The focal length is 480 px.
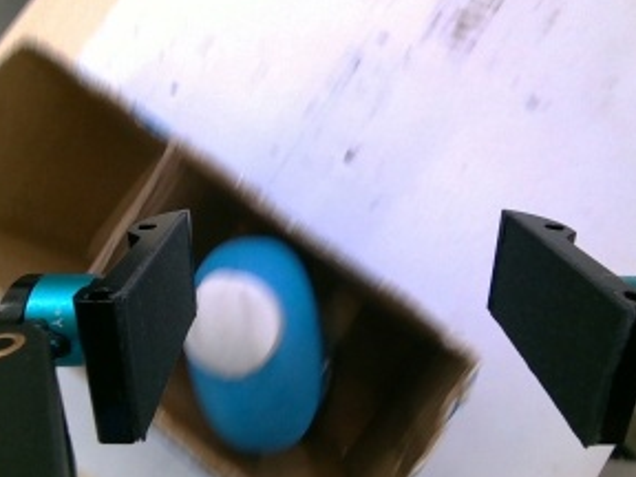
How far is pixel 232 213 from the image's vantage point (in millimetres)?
348

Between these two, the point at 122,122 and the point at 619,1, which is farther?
the point at 619,1

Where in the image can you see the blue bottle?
(261, 345)

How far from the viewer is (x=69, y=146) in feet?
0.967

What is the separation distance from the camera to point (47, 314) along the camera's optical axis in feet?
0.249

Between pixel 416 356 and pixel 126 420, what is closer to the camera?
pixel 126 420

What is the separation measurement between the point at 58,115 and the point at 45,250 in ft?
0.300

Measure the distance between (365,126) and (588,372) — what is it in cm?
31.2

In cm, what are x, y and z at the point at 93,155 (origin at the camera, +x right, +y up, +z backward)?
(-15.2, 5.6, -31.7)

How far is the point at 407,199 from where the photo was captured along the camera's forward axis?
0.359 metres

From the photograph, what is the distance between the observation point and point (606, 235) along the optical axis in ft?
1.136

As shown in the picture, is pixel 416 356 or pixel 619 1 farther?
pixel 619 1

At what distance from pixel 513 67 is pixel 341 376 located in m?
0.270

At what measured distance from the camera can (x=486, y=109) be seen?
0.370 m

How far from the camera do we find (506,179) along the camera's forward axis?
358 mm

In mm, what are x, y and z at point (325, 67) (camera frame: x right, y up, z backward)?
(6, 137, -384)

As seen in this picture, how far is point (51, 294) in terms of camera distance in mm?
77

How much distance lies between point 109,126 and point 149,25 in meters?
0.140
